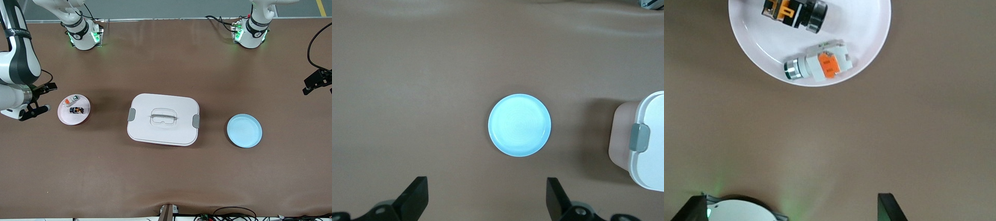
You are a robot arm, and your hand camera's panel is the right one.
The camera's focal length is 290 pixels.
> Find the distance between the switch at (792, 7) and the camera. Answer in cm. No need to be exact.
roughly 30 cm
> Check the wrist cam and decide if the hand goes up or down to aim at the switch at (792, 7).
up
